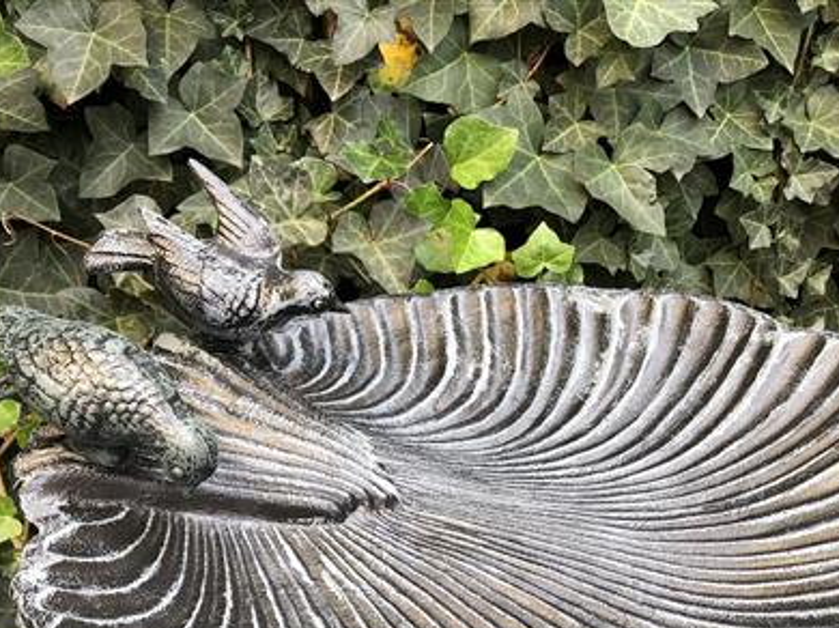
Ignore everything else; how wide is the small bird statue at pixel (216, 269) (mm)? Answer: 64mm
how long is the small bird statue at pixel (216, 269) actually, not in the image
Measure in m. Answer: 0.115m
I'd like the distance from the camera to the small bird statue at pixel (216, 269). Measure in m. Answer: 0.954m
